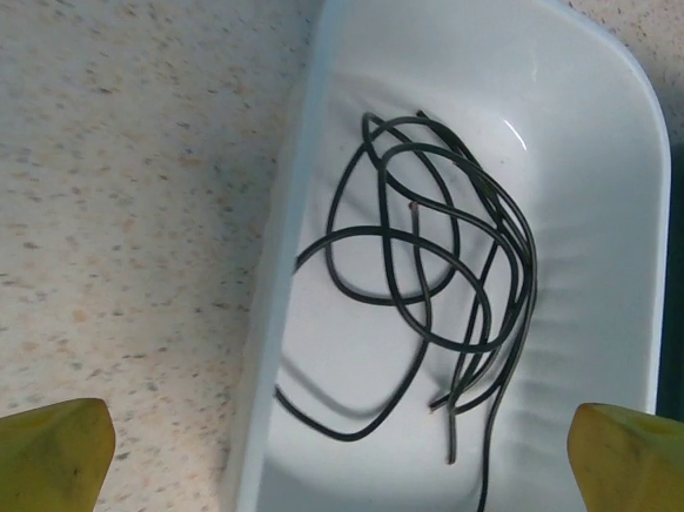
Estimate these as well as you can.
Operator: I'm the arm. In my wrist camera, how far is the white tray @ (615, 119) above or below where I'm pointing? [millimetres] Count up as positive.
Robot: 34
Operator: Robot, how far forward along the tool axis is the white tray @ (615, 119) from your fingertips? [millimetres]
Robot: 156
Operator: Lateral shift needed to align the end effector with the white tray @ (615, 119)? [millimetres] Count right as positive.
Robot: 129
